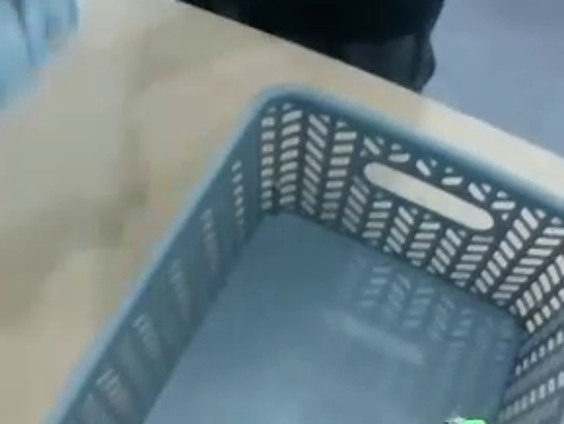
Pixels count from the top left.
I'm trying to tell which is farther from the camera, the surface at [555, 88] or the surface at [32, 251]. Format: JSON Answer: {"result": "surface at [555, 88]"}
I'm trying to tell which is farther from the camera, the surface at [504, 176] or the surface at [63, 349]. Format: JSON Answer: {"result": "surface at [63, 349]"}
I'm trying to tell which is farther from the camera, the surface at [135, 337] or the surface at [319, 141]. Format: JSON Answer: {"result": "surface at [319, 141]"}
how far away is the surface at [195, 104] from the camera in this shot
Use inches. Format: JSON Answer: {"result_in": 21.8}
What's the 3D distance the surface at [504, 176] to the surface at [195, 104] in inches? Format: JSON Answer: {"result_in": 10.5}
